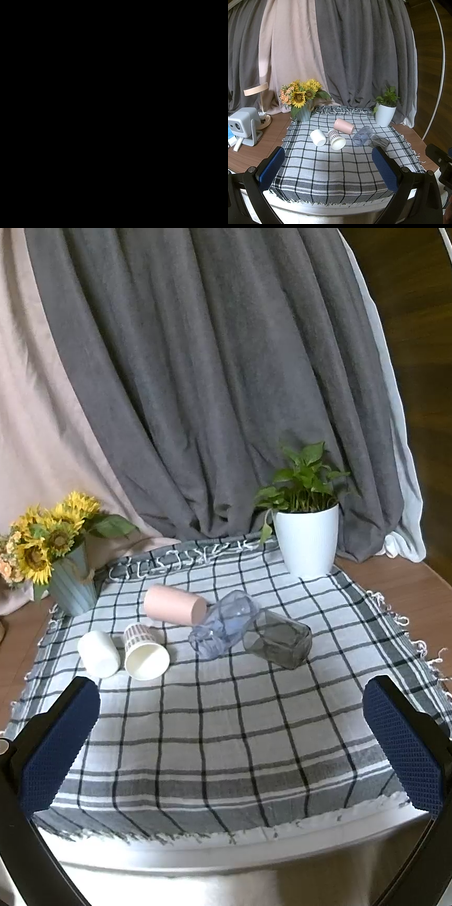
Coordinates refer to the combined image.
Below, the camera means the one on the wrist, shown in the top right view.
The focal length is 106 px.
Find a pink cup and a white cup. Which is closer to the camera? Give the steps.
Pink cup: at (343, 126), depth ≈ 58.7 cm
White cup: at (318, 137), depth ≈ 49.3 cm
Comparison: 49.3 < 58.7
Closer: white cup
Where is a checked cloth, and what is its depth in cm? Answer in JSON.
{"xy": [329, 172], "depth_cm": 38.6}
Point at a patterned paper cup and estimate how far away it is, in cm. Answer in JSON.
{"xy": [336, 139], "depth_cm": 48.5}
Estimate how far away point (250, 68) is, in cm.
62.3
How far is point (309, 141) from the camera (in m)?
0.541
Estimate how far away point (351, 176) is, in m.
0.362
